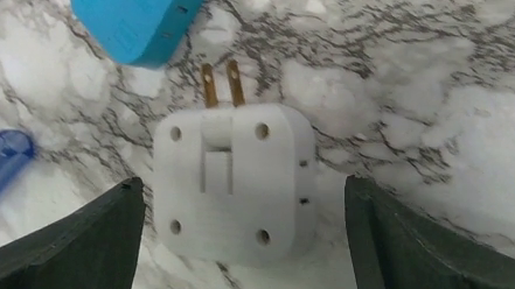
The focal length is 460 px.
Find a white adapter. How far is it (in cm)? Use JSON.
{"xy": [234, 180], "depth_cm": 16.2}
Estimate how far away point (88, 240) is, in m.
0.103
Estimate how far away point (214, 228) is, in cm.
16.6
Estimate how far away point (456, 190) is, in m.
0.137
